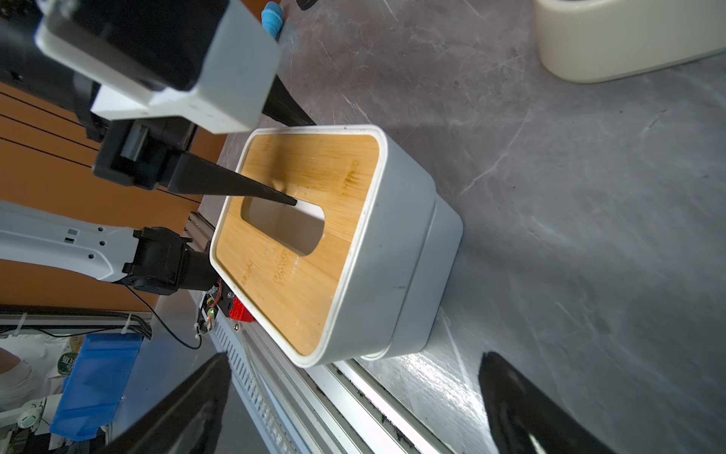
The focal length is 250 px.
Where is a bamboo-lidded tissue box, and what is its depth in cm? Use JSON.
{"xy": [336, 267], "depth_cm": 13.3}
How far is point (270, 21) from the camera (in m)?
0.608
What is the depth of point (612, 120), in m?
0.174
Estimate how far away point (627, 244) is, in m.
0.154
